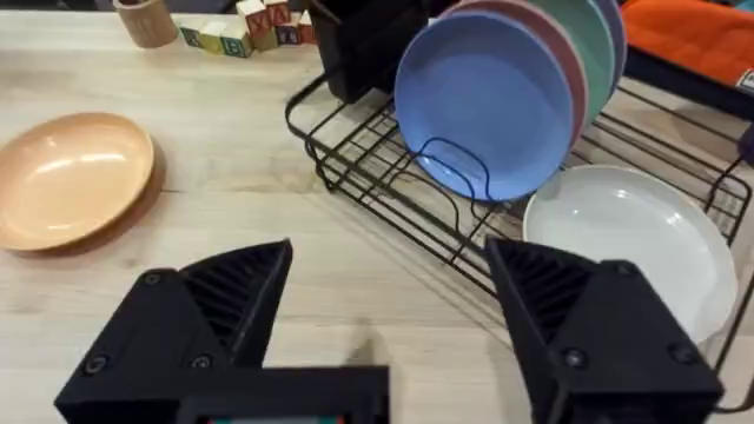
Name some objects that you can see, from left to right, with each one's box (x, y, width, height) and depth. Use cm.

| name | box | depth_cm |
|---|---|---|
| orange plate | [0, 113, 154, 138] | 46.9 |
| wooden alphabet block | [178, 19, 27, 28] | 56.8 |
| wooden alphabet block | [199, 21, 28, 33] | 56.5 |
| wooden alphabet block | [221, 22, 32, 36] | 55.9 |
| wooden alphabet block | [251, 28, 27, 24] | 57.6 |
| wooden alphabet block | [276, 24, 24, 22] | 58.3 |
| black wire dish rack | [285, 67, 469, 305] | 48.8 |
| wooden alphabet block | [298, 11, 18, 33] | 58.4 |
| black utensil holder | [311, 0, 117, 104] | 44.3 |
| blue plate | [395, 12, 179, 189] | 40.3 |
| pink plate | [443, 0, 146, 146] | 34.1 |
| white plate | [523, 165, 215, 178] | 42.0 |
| green plate | [530, 0, 85, 122] | 38.2 |
| blue plate | [594, 0, 34, 92] | 38.4 |
| orange fabric bag | [622, 0, 132, 86] | 48.9 |

